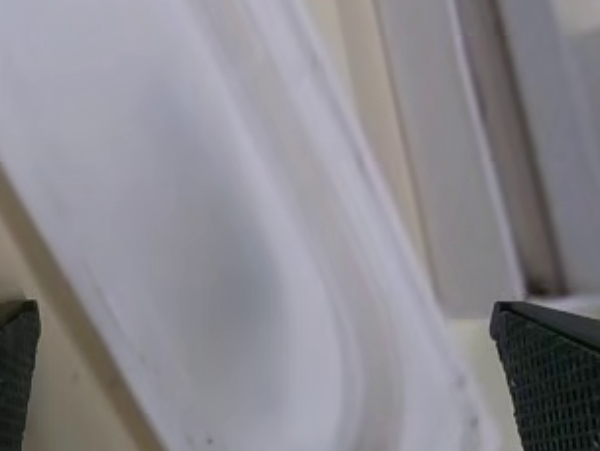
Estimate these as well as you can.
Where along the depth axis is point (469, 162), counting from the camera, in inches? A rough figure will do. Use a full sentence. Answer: Point (469, 162) is at a depth of 9 in.
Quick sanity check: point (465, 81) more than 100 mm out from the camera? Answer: yes
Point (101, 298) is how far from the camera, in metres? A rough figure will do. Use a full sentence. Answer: The camera sees point (101, 298) at a depth of 0.11 m.
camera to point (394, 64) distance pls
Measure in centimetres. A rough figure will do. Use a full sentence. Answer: The depth of point (394, 64) is 22 cm.
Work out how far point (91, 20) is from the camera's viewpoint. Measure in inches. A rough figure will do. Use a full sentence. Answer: Looking through the camera, point (91, 20) is about 5 in away.
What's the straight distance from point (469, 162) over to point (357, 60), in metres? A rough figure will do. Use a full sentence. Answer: From point (469, 162) to point (357, 60) it is 0.04 m.
